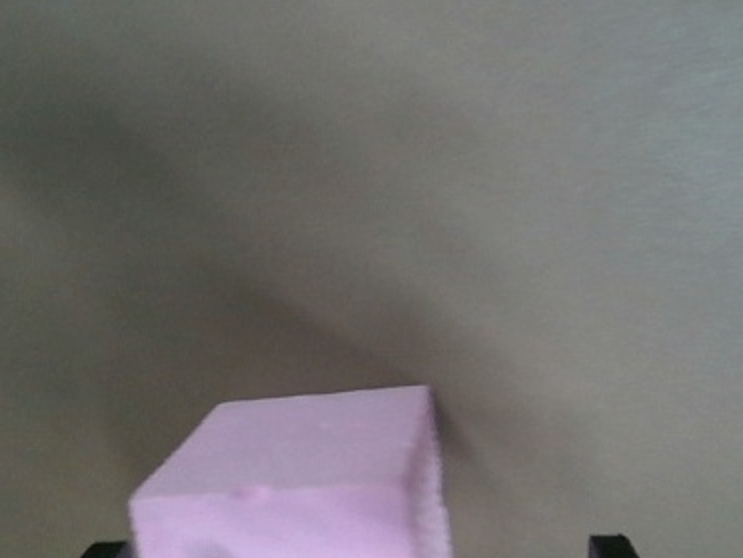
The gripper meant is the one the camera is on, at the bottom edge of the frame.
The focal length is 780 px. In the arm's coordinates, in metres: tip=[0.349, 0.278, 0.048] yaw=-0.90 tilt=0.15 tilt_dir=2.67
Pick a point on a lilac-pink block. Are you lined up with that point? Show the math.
Lilac-pink block: pixel (292, 533)
Going straight down, the gripper lands at: (362, 548)
Gap right in the image ≈ -0.015 m
Gap up in the image ≈ 0.004 m
Image right, in the arm's axes = (cos(yaw), sin(yaw)) = (cos(-0.90), sin(-0.90)) = (0.622, -0.783)
Image up, in the arm's axes = (-sin(yaw), cos(yaw)) = (0.783, 0.622)
Move = gap right × image right + gap up × image up = -0.015 × (0.622, -0.783) + 0.004 × (0.783, 0.622) = (-0.006, 0.014) m
Goal = tip + move = (0.349, 0.278) + (-0.006, 0.014) = (0.343, 0.292) m
Length of the move = √((-0.006)² + 0.014²) = 0.015 m
Lined up (within 0.02 m)? 0.015 < 0.02, so yes
